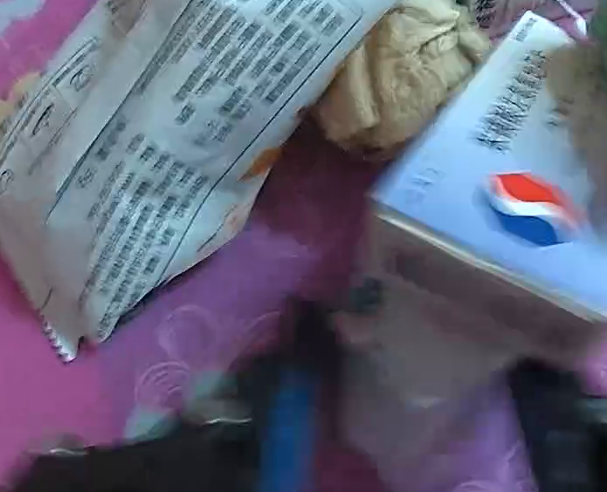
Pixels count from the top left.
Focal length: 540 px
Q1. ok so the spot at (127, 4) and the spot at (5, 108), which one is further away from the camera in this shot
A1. the spot at (5, 108)

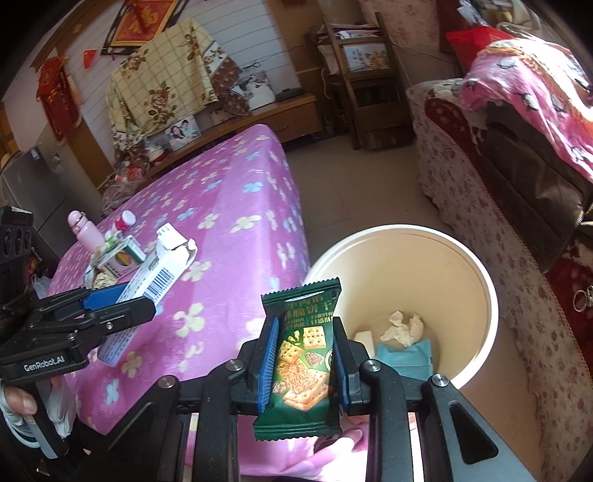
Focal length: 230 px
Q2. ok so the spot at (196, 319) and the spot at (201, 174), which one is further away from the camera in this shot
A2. the spot at (201, 174)

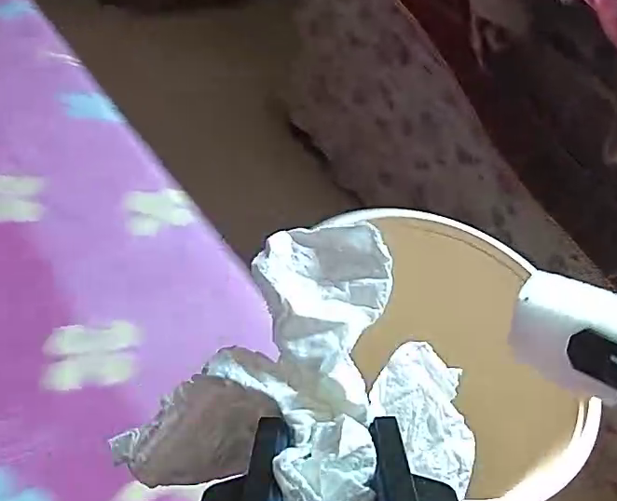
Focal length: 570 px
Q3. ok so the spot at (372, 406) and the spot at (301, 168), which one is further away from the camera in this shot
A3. the spot at (301, 168)

